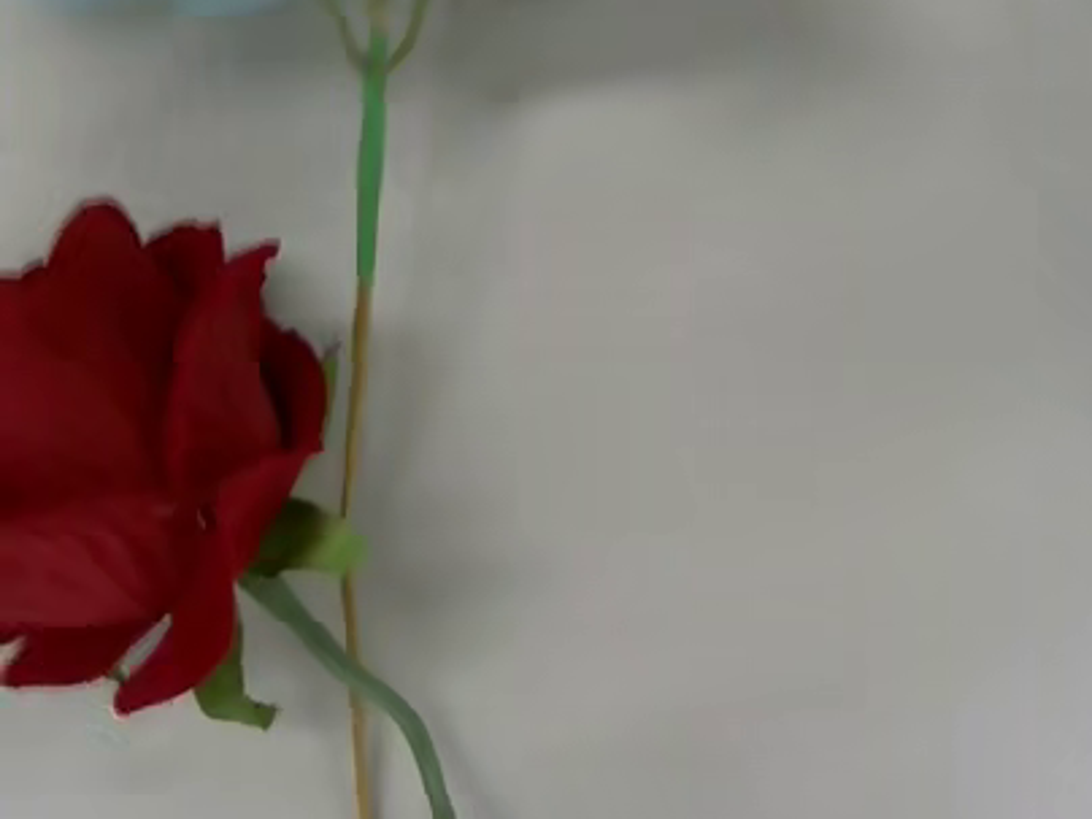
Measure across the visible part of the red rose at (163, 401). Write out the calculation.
Actual size: about 8.1 cm
Edge pixels: (163, 233), (163, 701)
Size in the image = 701 - 233 = 468 px
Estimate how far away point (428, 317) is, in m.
0.235
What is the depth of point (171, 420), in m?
0.165
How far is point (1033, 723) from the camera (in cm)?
27.5
